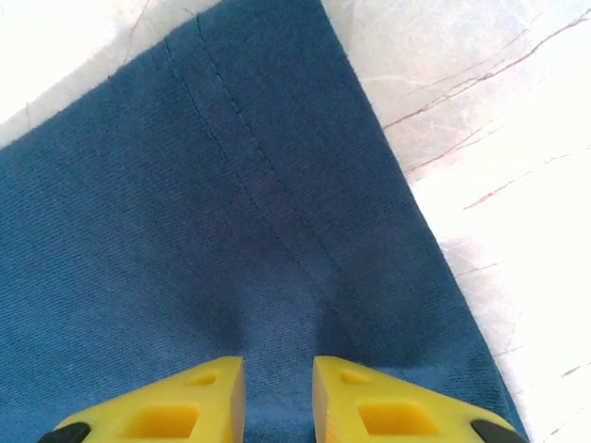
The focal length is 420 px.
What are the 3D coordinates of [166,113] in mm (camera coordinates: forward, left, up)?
(71, 22, 19)

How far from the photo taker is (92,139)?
74 millimetres

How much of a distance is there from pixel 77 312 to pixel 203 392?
35 mm

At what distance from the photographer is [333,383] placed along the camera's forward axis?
76 mm

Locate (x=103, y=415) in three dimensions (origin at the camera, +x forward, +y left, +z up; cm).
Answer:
(6.4, 3.0, -3.1)

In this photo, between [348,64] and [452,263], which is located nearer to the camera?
[348,64]

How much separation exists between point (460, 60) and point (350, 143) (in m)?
0.029

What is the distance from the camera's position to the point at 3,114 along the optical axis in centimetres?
8.3

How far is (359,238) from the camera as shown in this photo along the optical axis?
8.3 centimetres

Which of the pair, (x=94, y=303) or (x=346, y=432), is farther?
(x=94, y=303)

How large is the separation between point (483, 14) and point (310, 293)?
0.206ft

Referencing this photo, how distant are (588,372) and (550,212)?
2.22 inches

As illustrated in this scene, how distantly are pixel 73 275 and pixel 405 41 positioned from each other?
8.1 cm

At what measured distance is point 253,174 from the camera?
7.6cm

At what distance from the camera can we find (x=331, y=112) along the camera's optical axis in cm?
7.4

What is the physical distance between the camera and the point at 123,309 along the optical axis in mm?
87

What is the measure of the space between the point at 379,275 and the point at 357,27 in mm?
49

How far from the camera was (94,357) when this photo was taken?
9.1cm

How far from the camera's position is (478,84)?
8.6cm

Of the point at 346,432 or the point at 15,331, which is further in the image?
the point at 15,331

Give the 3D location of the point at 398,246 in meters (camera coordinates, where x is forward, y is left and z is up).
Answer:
(0.085, -0.020, -0.005)
